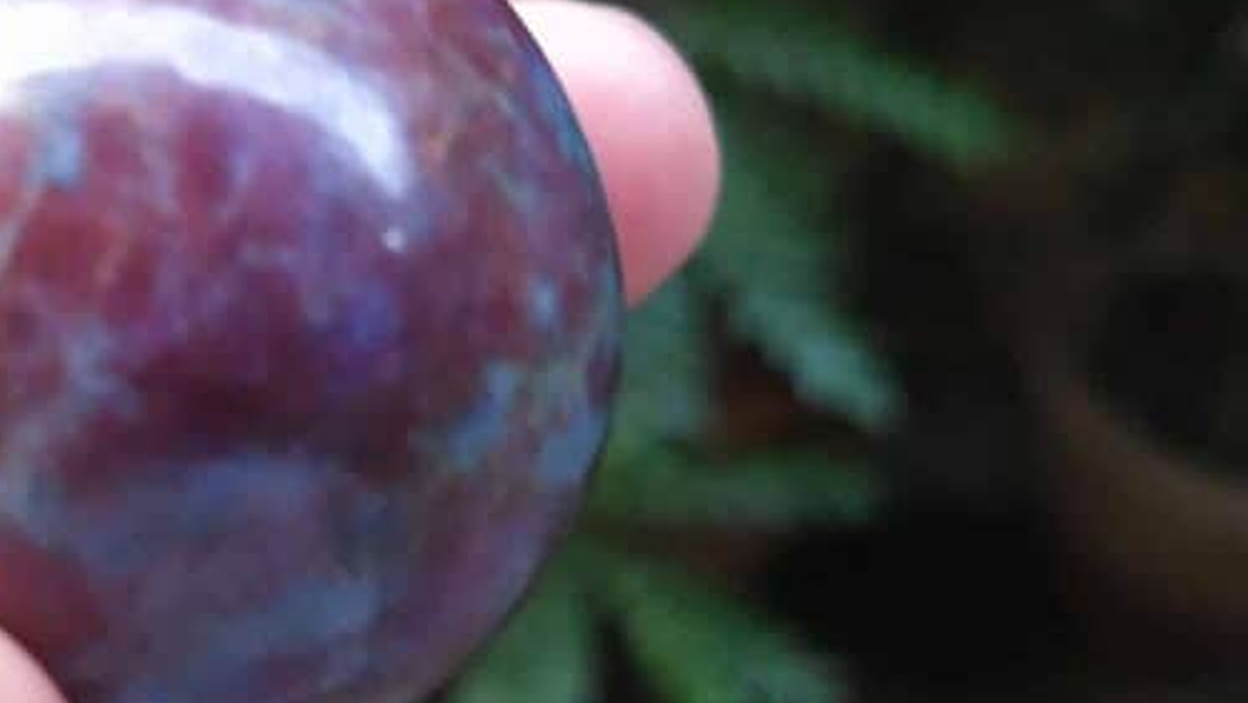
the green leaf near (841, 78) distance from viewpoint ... 103 cm.
